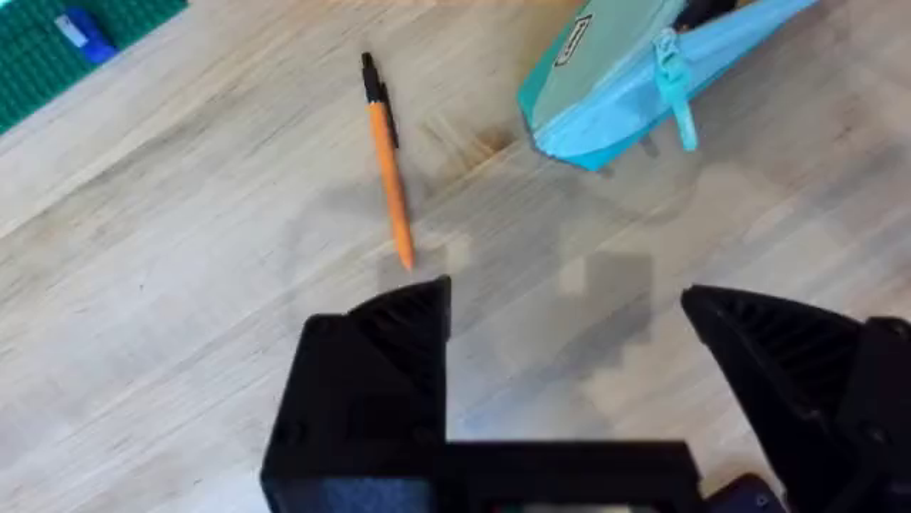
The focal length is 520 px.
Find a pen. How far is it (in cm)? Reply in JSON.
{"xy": [377, 94], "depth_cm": 34.6}
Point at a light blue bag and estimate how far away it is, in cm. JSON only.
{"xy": [621, 71], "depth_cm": 26.6}
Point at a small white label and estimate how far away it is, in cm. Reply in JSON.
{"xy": [71, 30], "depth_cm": 32.8}
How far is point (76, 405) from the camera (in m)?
0.358
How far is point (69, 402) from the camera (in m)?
0.358
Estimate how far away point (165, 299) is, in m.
0.357
